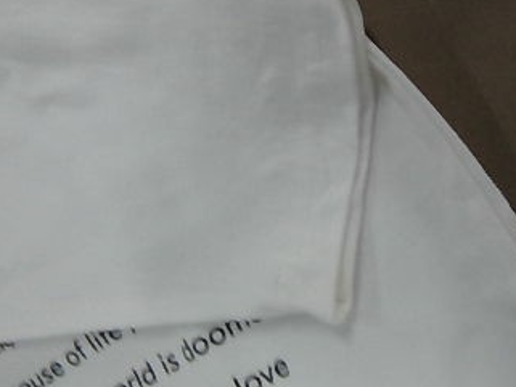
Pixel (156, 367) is 0.000 meters above the table.
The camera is 0.248 meters above the table.
